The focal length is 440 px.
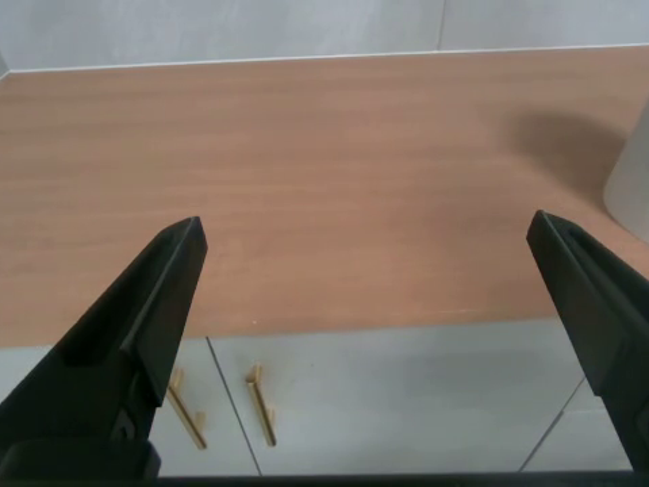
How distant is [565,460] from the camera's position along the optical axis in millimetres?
734

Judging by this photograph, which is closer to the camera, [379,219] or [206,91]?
[379,219]

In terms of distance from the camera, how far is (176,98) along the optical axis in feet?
2.30

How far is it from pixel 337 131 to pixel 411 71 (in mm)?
253

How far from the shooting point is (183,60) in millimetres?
808

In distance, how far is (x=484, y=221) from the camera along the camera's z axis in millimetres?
458

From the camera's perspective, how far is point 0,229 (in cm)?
47.7

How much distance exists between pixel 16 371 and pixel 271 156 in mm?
351

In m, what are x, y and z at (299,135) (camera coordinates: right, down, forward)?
(-0.032, -0.147, 0.600)

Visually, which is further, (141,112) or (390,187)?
(141,112)

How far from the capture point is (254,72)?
76.9cm

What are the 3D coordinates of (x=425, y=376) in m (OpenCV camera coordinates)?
(0.108, 0.142, 0.461)

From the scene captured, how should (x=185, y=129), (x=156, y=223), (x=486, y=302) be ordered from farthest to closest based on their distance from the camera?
(x=185, y=129) > (x=156, y=223) > (x=486, y=302)

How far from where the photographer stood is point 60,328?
377 millimetres

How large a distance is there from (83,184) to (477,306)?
467mm

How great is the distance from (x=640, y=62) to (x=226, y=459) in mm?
958

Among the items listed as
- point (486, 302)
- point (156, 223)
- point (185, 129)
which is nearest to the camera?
point (486, 302)

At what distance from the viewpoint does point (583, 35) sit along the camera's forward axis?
80.4 centimetres

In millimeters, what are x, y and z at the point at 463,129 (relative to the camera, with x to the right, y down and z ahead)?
(193, -159, 602)

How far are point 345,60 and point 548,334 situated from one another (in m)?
0.60

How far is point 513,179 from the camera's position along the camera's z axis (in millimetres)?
512

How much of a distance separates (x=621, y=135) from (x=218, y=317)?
22.43 inches

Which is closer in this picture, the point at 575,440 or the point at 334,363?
the point at 334,363
